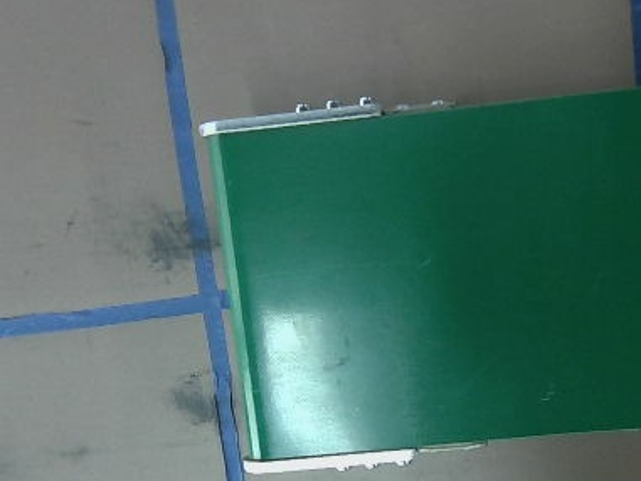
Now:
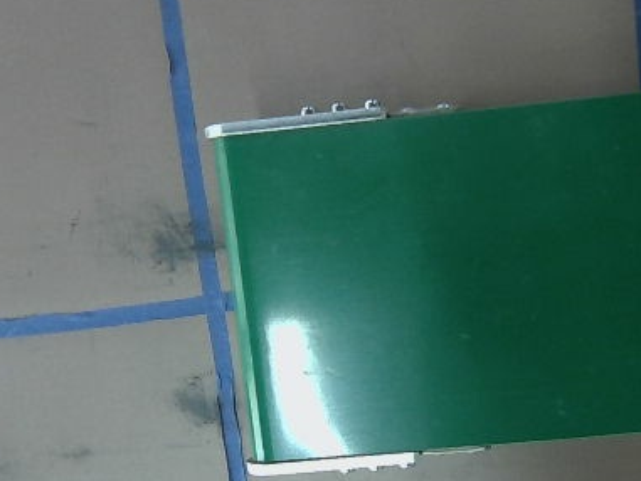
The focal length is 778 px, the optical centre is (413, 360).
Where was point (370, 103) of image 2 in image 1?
[365, 100]
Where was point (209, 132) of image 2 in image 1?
[204, 129]
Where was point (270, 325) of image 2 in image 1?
[265, 323]
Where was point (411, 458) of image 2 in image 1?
[408, 455]
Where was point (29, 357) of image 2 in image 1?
[26, 356]
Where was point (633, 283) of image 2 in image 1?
[629, 279]
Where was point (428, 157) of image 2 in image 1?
[423, 154]
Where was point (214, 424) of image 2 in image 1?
[211, 422]
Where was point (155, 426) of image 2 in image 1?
[153, 424]
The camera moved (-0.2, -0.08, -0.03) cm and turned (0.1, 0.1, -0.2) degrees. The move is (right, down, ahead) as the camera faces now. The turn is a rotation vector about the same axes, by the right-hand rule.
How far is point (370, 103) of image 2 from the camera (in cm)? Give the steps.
In image 1: (365, 100)
Lens distortion: small
Corrected for the turn = (365, 100) rotated by (-0.1, -0.1, 0.2) degrees = (365, 101)
Disparity in x = 365 - 370 = -5 px, too small to triangulate
Estimated depth ≈ 34.6 cm
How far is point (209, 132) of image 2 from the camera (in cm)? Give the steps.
In image 1: (204, 129)
Lens distortion: small
Corrected for the turn = (204, 129) rotated by (-0.1, -0.1, 0.2) degrees = (203, 130)
Disparity in x = 203 - 209 = -6 px, too small to triangulate
Estimated depth ≈ 34.6 cm
